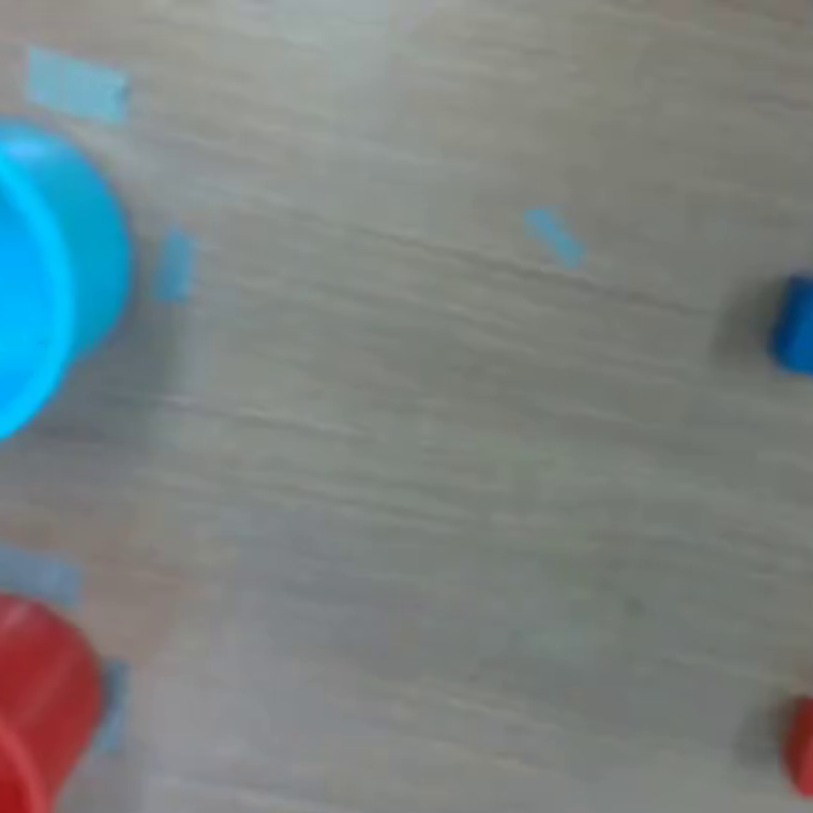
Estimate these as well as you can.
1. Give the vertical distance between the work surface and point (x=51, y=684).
0.034 metres.
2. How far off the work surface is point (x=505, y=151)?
0.000 metres.
